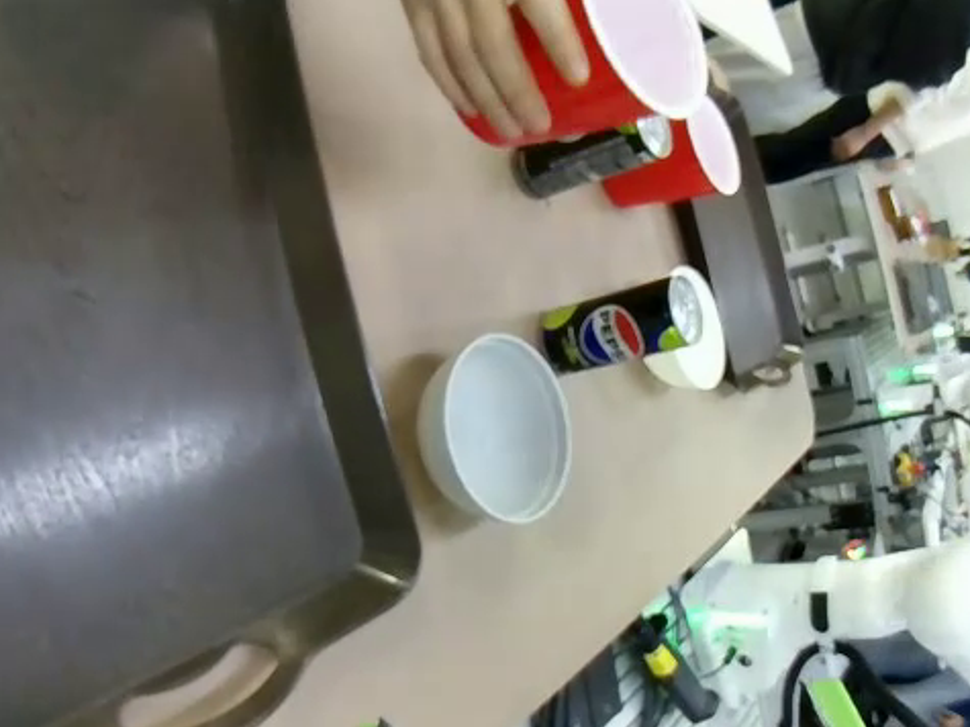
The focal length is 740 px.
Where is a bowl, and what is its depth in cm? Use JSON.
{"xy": [493, 415], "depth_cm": 47.6}
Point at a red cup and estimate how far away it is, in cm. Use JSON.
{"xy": [701, 166], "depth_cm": 57.7}
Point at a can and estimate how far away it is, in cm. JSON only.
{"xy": [556, 166], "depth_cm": 51.6}
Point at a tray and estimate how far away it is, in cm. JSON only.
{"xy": [160, 491], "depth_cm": 31.4}
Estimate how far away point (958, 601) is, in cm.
74.8
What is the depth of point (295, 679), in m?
0.333
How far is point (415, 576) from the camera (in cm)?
39.6
